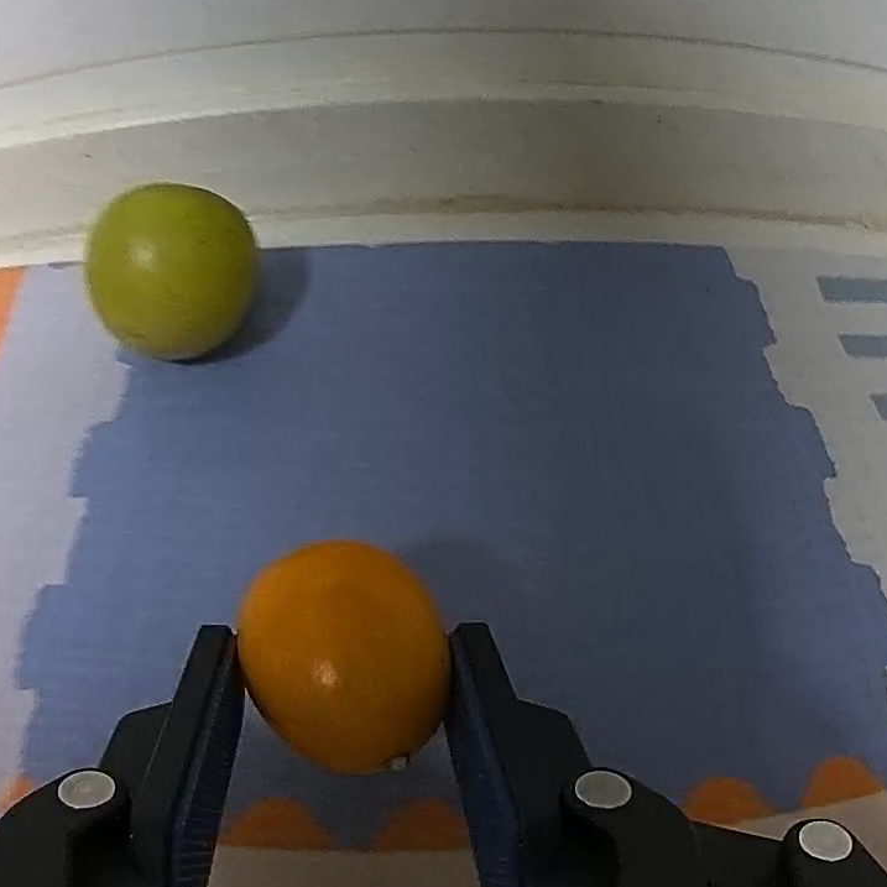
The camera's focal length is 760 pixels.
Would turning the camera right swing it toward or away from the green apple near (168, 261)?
away from

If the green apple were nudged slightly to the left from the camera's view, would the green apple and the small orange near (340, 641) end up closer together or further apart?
further apart

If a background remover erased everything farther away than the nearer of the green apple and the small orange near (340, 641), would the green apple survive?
no

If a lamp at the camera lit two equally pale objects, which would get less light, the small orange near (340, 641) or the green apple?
the green apple

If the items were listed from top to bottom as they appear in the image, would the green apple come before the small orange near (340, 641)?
yes

